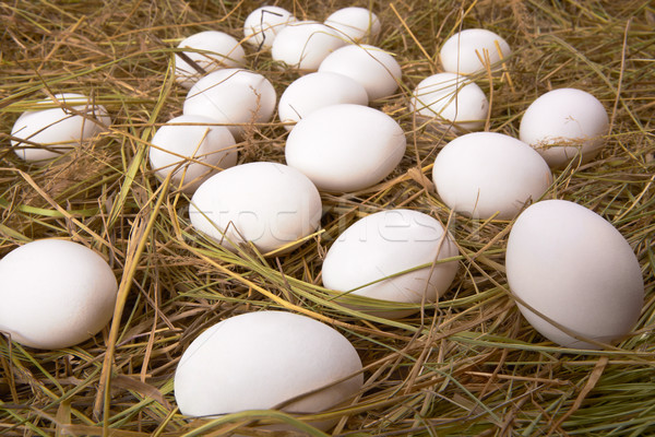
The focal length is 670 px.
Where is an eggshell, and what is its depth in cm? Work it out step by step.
Position in the image: (268, 366)
Edge pixels: (176, 373), (359, 359)
Size in the image = √((359 - 176)² + (373 - 359)²) = 184 px
Physical size ≈ 5.6 cm
Depth = focal length · physical size / size in the image = 670 · 5.6 / 184 = 20.4 cm
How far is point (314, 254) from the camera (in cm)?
27.3
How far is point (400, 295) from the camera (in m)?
0.24
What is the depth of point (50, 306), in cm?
23.0
